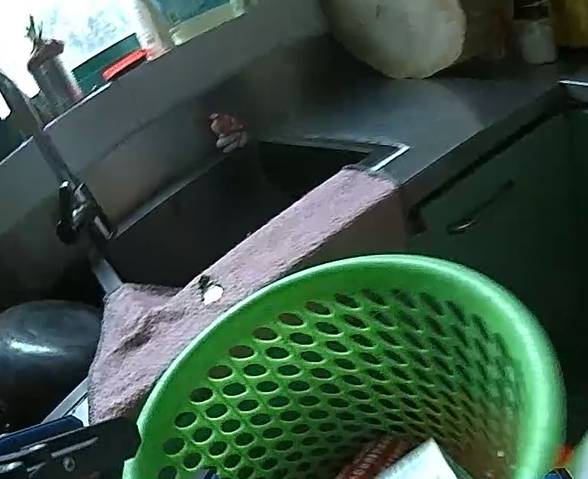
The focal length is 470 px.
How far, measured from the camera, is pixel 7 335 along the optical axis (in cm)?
52.1

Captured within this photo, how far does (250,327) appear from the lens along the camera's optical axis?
358 millimetres

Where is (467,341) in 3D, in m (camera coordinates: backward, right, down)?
(-0.299, 0.118, 0.067)

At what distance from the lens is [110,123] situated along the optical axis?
79.0cm

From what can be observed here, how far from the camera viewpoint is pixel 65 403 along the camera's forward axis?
1.371 ft

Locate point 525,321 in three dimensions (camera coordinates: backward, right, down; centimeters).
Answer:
(-23.1, 12.6, 4.1)

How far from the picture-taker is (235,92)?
2.929 feet

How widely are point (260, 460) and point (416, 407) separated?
0.480 ft

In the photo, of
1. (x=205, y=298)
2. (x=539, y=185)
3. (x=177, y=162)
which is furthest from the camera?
(x=177, y=162)

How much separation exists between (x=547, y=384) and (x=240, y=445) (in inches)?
9.94

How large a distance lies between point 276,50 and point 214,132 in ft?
0.703

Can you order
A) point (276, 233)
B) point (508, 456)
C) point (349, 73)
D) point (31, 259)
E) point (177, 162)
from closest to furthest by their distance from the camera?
1. point (508, 456)
2. point (276, 233)
3. point (31, 259)
4. point (177, 162)
5. point (349, 73)

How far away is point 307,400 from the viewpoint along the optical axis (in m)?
0.389

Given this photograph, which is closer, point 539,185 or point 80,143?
point 539,185

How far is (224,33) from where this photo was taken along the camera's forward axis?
0.861 meters

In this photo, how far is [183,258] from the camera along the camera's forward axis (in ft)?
2.624

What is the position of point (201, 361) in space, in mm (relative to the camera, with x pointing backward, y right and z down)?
(-340, -71, 89)

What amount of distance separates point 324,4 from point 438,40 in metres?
0.317

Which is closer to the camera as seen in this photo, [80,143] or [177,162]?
[80,143]

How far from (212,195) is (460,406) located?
587 mm

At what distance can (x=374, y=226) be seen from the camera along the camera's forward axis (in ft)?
1.540

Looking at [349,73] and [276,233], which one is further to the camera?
[349,73]

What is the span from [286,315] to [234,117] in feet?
2.044
